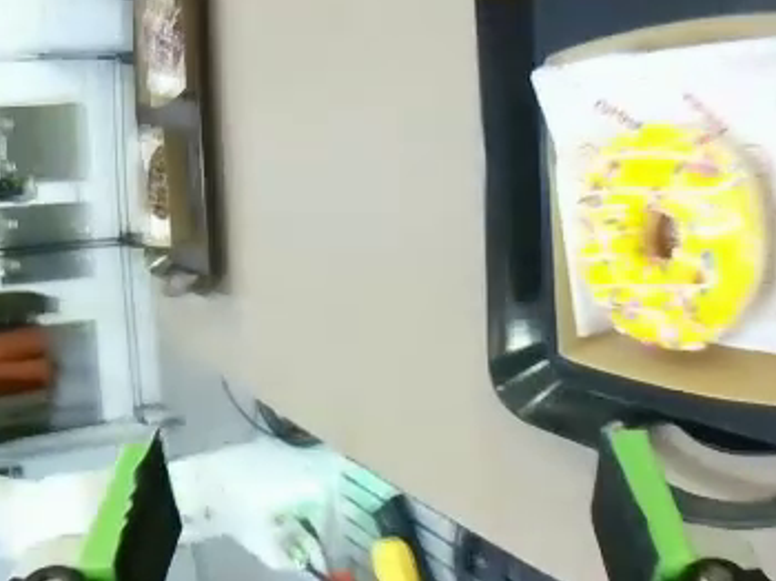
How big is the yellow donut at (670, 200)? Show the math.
True size ≈ 9.2 cm
Edges: (672, 127), (672, 349)
Apparent size = 349 - 127 = 222 px
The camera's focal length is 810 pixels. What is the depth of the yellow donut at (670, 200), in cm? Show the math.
Depth = focal length × true size / apparent size = 810 × 9.2 / 222 = 33.6 cm
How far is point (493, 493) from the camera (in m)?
0.49
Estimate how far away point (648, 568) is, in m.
0.10
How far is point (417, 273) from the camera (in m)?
0.55
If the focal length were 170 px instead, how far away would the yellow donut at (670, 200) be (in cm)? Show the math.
Depth = focal length × true size / apparent size = 170 × 9.2 / 222 = 7.0 cm
